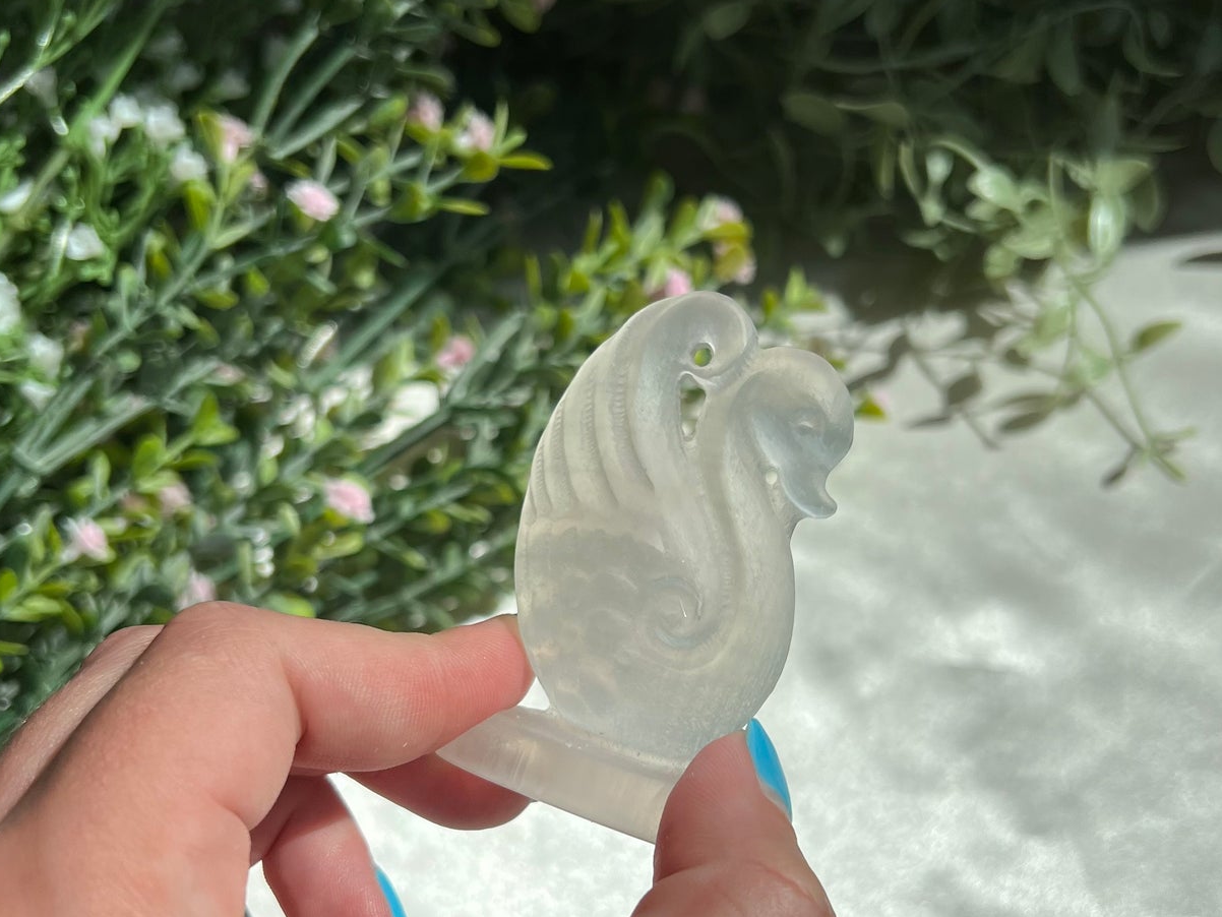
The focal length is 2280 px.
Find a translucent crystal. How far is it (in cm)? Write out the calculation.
Position in the image: (659, 555)
Edge pixels: (575, 811), (742, 313)
Apparent size = √((742 - 575)² + (811 - 313)²) = 525 px
Real size ≈ 6.2 cm
Distance = focal length × real size / apparent size = 2280 × 6.2 / 525 = 26.9 cm
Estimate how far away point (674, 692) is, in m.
0.273
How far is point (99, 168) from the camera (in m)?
0.320
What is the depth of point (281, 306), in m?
0.359
